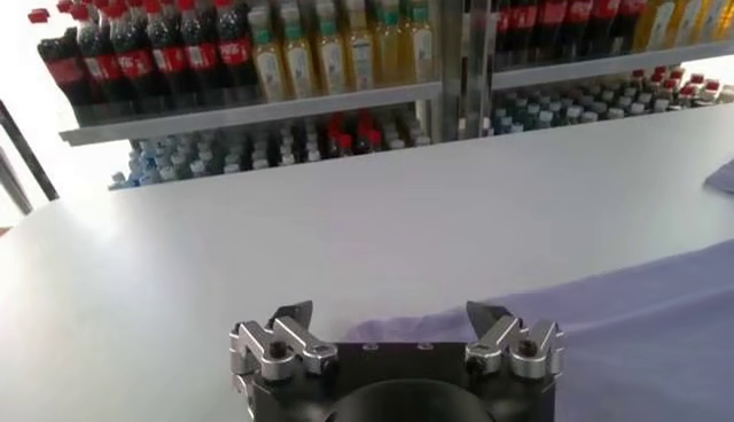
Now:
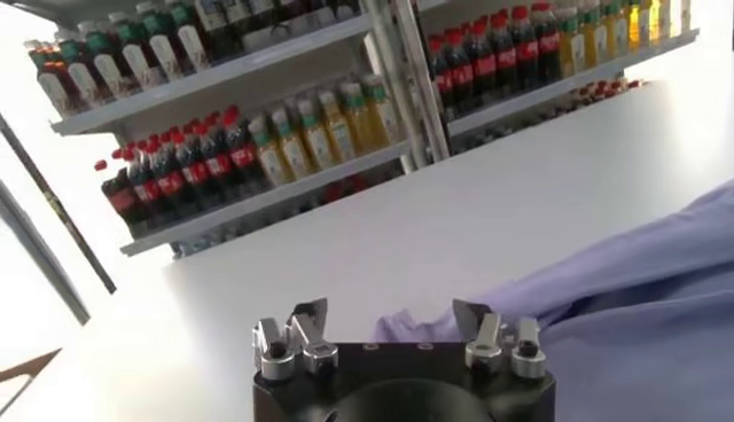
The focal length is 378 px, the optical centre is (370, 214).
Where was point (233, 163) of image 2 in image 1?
[220, 58]
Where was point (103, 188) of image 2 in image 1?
[41, 49]
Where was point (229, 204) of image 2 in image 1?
[208, 110]
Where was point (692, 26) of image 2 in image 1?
out of view
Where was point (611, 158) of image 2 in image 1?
out of view
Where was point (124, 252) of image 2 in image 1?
[65, 139]
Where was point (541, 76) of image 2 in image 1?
[609, 43]
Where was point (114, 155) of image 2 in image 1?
[60, 7]
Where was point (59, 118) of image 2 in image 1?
out of view
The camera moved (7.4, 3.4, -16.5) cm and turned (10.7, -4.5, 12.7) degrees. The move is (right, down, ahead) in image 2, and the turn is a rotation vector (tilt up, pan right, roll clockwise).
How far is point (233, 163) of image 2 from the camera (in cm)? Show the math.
Match in image 1: (220, 58)
Lens distortion: small
With the camera's turn undone = (220, 58) rotated by (-10.7, 4.5, -12.7) degrees = (239, 168)
Parallax in x = 239 − 233 = 6 px, too small to triangulate
Depth ≈ 108.6 cm
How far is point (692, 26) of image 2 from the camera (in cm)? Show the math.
Match in image 1: out of view, so can't triangulate
Depth ≈ 119.0 cm
